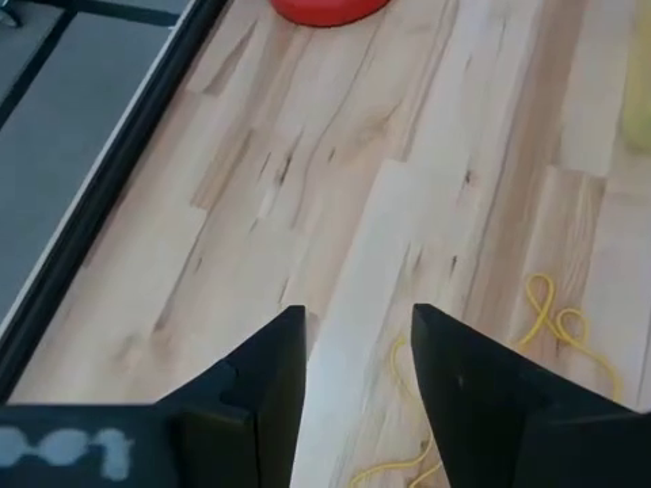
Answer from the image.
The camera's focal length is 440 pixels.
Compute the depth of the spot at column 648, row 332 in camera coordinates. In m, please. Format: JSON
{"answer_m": 0.303}
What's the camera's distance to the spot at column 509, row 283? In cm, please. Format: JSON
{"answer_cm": 33.0}
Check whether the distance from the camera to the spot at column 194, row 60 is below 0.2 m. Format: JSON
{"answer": false}
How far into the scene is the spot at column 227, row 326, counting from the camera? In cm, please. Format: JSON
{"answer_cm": 35.2}
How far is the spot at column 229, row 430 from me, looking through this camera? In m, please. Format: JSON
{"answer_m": 0.044}
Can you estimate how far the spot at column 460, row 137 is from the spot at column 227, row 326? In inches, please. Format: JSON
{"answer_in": 10.0}
